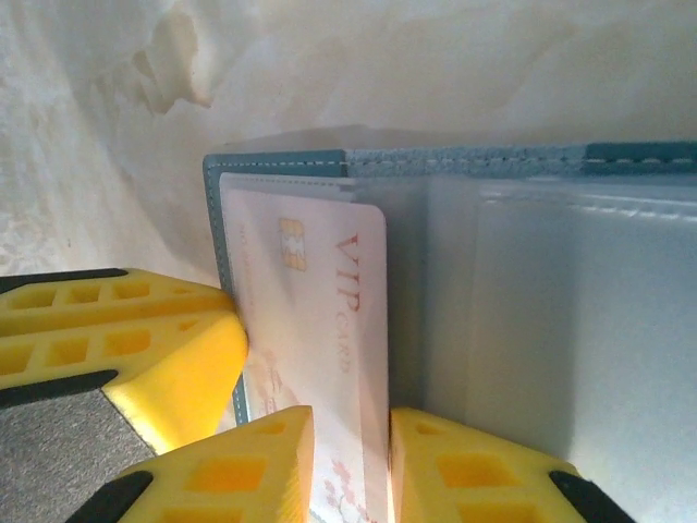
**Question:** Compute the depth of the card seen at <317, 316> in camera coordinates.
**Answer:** 9.3 cm

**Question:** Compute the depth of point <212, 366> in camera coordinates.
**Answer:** 10.7 cm

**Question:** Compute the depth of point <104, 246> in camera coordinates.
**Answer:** 20.4 cm

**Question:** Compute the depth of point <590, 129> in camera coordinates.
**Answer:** 6.1 cm

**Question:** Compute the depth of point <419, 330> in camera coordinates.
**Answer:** 8.4 cm

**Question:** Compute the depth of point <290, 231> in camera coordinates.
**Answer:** 9.3 cm

